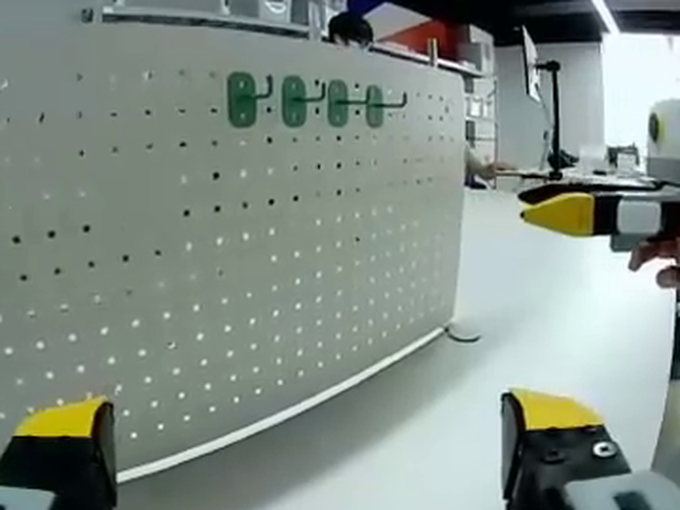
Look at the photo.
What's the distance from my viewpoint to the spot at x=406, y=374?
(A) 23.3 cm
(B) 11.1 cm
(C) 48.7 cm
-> C
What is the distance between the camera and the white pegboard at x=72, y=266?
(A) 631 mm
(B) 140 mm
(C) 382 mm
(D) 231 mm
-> D
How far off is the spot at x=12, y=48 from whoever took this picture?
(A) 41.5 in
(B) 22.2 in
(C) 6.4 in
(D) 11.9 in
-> C
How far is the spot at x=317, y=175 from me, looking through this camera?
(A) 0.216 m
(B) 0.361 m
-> B
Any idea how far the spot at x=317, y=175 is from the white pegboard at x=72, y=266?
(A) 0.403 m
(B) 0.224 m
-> B
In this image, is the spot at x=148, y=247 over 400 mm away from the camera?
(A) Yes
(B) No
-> B
